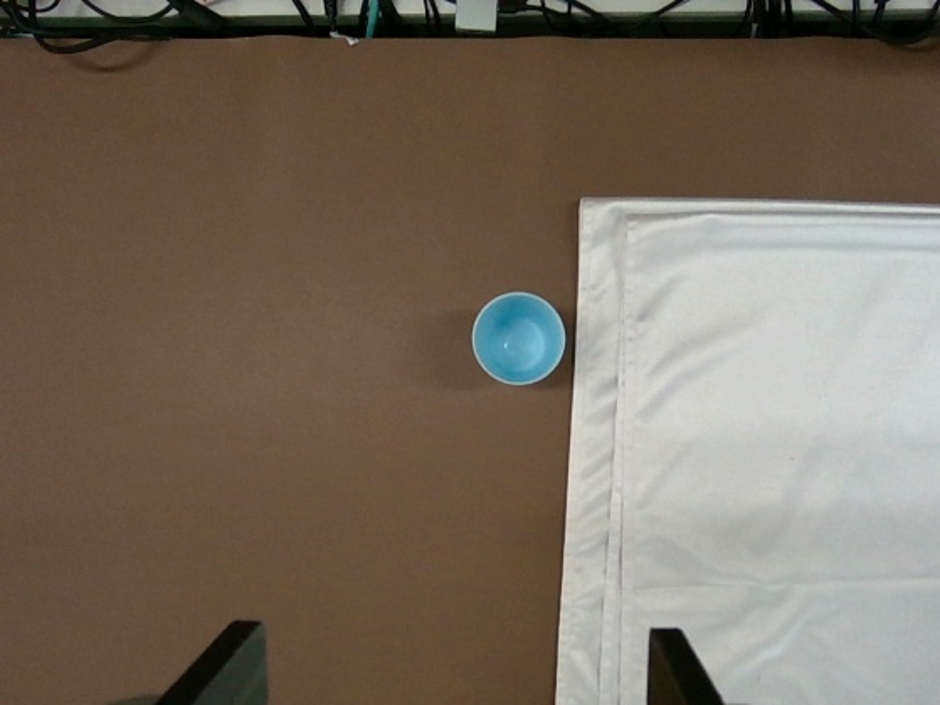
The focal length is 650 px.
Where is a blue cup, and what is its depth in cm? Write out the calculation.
Position in the image: (518, 332)
Edges: (518, 291), (518, 384)
Size in the image = 384 - 291 = 93 px
Actual size ≈ 8.3 cm
Distance = focal length · actual size / size in the image = 650 · 8.3 / 93 = 58.0 cm
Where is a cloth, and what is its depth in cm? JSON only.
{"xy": [802, 445], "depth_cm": 61.9}
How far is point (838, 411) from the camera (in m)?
0.618
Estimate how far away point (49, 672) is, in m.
0.640
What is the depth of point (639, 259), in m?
0.615
